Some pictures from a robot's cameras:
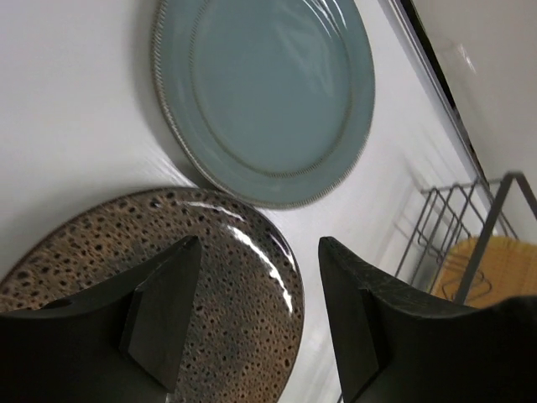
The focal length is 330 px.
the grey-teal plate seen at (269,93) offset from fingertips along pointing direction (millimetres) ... 176
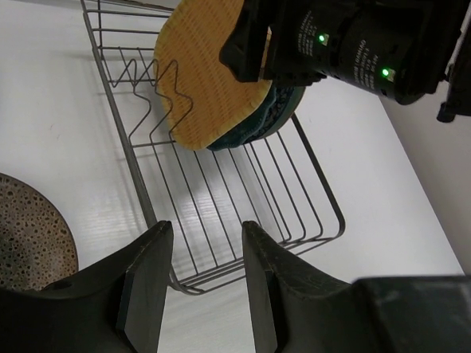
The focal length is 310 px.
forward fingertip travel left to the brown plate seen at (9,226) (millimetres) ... 104
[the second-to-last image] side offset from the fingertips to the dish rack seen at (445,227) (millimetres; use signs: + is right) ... +264
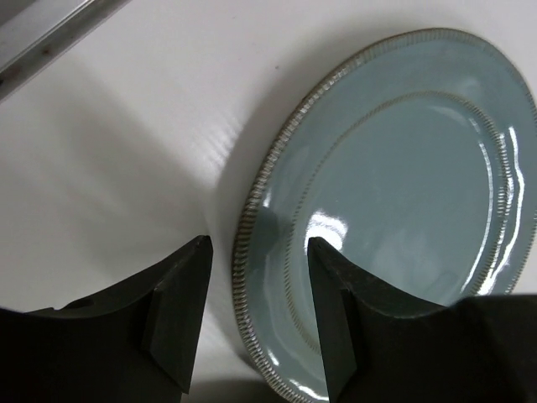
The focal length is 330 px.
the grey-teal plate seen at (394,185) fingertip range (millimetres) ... 89
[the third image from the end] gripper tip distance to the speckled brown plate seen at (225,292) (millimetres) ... 143
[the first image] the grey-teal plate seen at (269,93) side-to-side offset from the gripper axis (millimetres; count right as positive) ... +5
